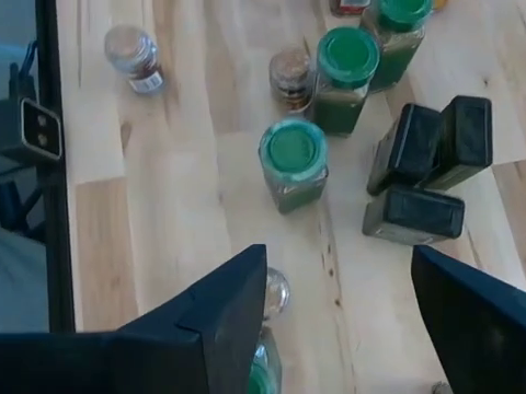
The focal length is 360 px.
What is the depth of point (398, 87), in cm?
37.0
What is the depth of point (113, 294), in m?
0.31
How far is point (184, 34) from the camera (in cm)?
37.3
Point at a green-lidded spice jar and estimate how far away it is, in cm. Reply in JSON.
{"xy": [395, 18], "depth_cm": 26.2}
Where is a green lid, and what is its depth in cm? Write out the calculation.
Position in the image: (349, 49)
Edge pixels: (318, 58), (378, 58)
Size in the image = 378 - 318 = 60 px
True size ≈ 4.3 cm
Distance from the camera = focal length × true size / size in the image = 360 × 4.3 / 60 = 25.8 cm
